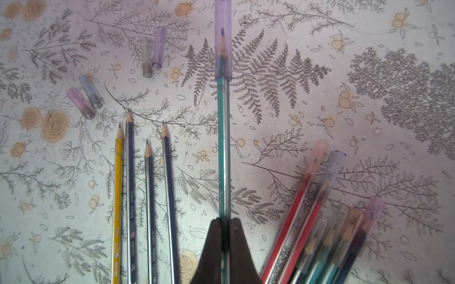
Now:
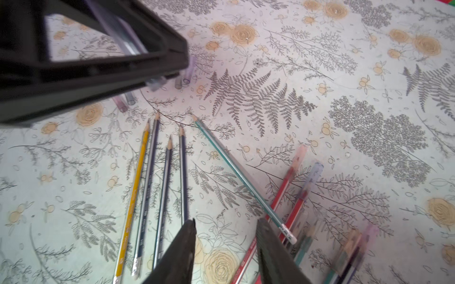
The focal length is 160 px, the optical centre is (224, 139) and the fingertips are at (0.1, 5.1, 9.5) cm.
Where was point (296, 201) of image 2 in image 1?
[313, 204]
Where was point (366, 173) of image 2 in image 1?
[404, 153]
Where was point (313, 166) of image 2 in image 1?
[329, 153]
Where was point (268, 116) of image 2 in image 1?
[265, 95]
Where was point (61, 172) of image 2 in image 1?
[40, 198]
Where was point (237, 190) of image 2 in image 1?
[234, 196]
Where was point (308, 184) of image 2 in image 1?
[327, 181]
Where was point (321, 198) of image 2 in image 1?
[342, 193]
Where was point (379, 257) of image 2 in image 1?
[423, 261]
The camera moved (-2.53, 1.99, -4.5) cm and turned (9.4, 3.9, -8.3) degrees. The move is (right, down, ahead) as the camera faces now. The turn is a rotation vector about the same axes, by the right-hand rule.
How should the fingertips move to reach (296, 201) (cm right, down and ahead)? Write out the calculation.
Match in image 1: (313, 204)
Lens distortion: small
Without the rotation = (313, 204) rotated by (-9.4, -3.9, 8.3) degrees = (294, 247)
Parallax in y = 247 - 201 = 46 px
Pixels from centre = 247 - 139 = 108 px
Depth = (focal length · move down - pixels from centre · move ahead) / parallax = (160 · 1.99 - 108 · (-4.5)) / 46 = (318.4 - (-486)) / 46 = 804.4 / 46 = 17.5 cm
Right of the camera ≈ 7.9 cm
Down from the camera ≈ 6.4 cm
Offset = (right, down, depth) - fingertips = (7.9, 6.4, 17.5) - (0.1, 5.1, 9.5) = (7.8, 1.3, 8.0) cm
Would the fingertips close on that exact spot? no
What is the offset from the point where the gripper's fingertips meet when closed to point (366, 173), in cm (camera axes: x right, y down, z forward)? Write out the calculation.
Match in image 1: (404, 153)
Lens distortion: small
Without the rotation = (404, 153) rotated by (-9.4, -3.9, 8.3) degrees = (382, 203)
Parallax in y = 203 - 173 = 30 px
Pixels from centre = 203 - 139 = 64 px
Depth = (focal length · move down - pixels from centre · move ahead) / parallax = (160 · 1.99 - 64 · (-4.5)) / 30 = (318.4 - (-288)) / 30 = 606.4 / 30 = 20.2 cm
Right of the camera ≈ 18.0 cm
Down from the camera ≈ 4.0 cm
Offset = (right, down, depth) - fingertips = (18.0, 4.0, 20.2) - (0.1, 5.1, 9.5) = (17.9, -1.1, 10.7) cm
Would the fingertips close on that exact spot? no
